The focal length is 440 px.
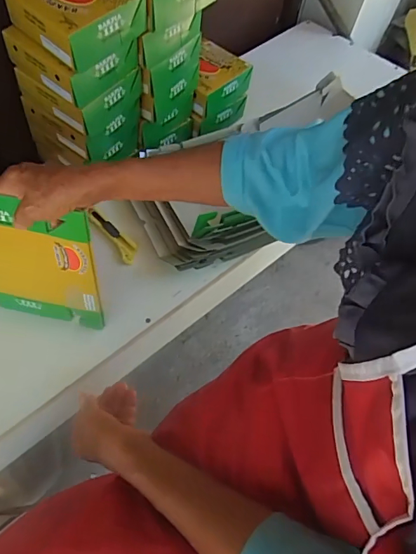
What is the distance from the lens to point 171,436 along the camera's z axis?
1.560 ft

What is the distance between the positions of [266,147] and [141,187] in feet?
0.406

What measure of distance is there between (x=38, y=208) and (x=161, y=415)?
26.91 inches

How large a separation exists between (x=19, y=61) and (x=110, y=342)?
0.448 metres

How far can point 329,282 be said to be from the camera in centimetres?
121.0

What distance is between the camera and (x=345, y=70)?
1.068 m

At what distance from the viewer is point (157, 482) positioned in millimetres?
406

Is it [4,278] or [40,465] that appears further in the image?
[40,465]

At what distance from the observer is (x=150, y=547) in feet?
1.248

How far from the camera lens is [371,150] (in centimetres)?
32.5

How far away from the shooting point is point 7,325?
0.637 meters

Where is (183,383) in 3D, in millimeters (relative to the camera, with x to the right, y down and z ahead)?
(-67, 252, 1048)

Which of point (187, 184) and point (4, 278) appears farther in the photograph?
point (4, 278)

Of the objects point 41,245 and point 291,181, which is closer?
point 291,181

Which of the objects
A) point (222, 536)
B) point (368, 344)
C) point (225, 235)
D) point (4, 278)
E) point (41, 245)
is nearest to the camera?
point (368, 344)

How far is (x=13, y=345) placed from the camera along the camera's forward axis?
0.622 metres

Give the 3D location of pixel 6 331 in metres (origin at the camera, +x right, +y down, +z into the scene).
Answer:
(-0.314, 0.084, 0.632)

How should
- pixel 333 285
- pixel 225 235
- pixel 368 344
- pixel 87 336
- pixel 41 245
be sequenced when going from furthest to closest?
1. pixel 333 285
2. pixel 225 235
3. pixel 87 336
4. pixel 41 245
5. pixel 368 344

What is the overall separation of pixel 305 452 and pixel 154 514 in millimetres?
149

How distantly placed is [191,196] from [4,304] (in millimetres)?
375

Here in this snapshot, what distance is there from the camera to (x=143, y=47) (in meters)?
0.623

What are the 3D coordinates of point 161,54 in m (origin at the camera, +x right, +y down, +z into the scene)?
(-0.076, -0.341, 0.662)

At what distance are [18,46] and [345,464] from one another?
2.149ft
